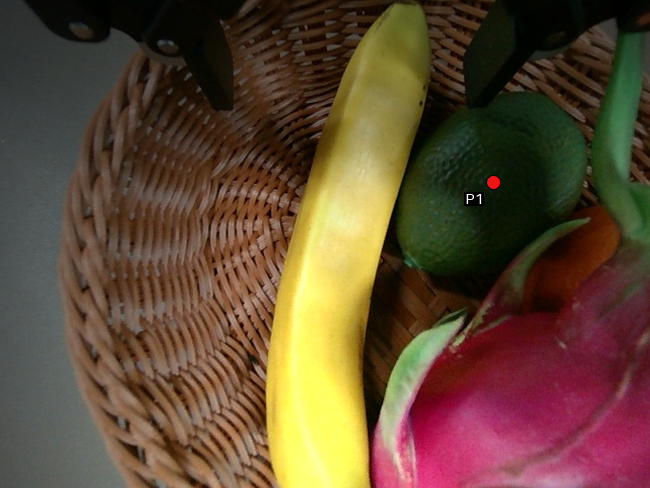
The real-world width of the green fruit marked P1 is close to 5cm.
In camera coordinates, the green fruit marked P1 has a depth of 14cm.
